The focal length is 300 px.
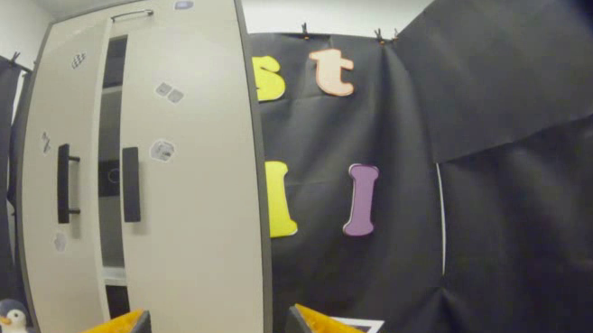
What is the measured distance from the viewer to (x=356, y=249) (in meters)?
1.038

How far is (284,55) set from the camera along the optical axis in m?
1.173

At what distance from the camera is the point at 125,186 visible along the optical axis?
411mm

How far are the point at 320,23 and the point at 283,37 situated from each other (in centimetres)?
26.3

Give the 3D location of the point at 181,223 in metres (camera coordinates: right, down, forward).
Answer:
(-0.188, 0.107, 0.441)

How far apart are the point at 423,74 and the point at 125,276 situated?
128.9 centimetres

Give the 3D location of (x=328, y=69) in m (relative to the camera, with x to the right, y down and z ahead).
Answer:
(0.156, -0.462, 1.175)

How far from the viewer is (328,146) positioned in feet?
3.552

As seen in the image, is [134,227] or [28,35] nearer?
[134,227]

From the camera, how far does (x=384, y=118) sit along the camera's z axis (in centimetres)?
115.0

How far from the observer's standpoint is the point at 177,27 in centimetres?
53.2

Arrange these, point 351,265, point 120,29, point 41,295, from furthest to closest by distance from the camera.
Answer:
point 351,265 → point 120,29 → point 41,295

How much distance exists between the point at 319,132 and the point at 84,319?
0.977m

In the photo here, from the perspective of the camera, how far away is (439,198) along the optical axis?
107.8 centimetres

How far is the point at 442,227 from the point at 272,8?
1.391 meters

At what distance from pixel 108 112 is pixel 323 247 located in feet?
2.804

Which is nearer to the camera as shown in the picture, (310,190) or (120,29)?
(120,29)

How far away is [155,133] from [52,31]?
1.596 ft

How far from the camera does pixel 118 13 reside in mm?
519

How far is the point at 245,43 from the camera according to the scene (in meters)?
0.551

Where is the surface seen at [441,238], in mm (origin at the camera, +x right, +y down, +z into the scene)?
(617, 298, 1052)

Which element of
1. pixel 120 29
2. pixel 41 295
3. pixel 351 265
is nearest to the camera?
pixel 41 295

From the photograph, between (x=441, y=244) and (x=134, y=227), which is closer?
(x=134, y=227)
